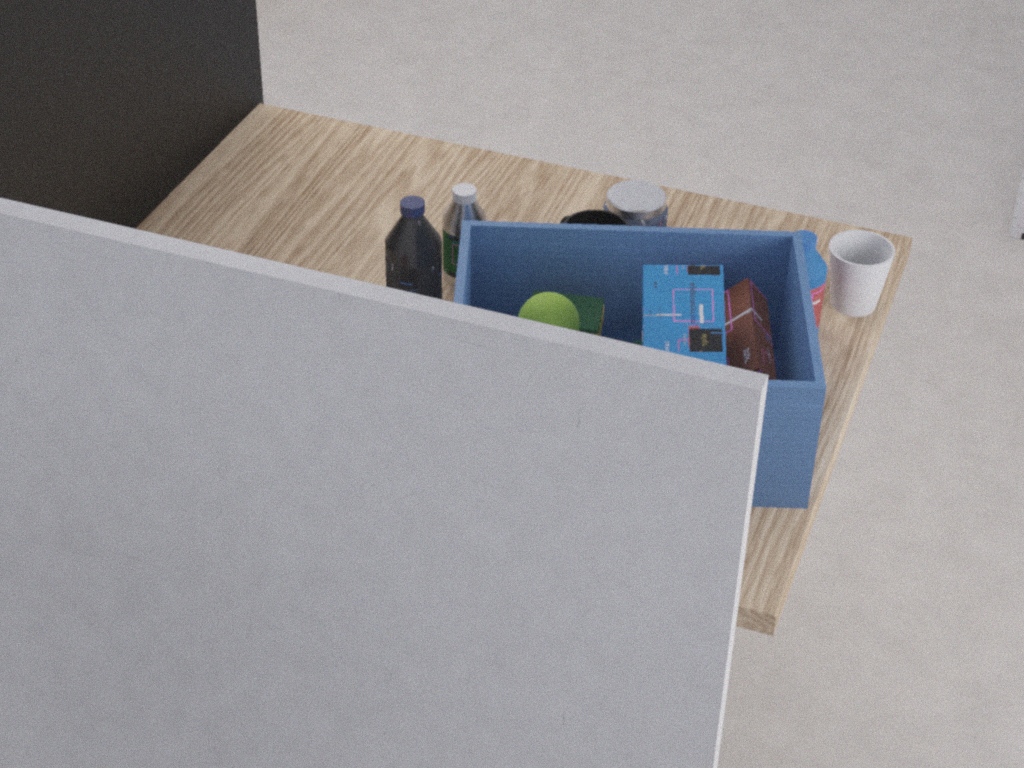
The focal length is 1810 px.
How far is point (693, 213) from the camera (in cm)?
248.4
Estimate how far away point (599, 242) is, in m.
2.148
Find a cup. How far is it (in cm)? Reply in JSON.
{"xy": [858, 270], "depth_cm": 224.3}
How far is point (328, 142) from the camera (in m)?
2.618
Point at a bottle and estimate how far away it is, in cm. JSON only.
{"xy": [414, 252], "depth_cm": 216.6}
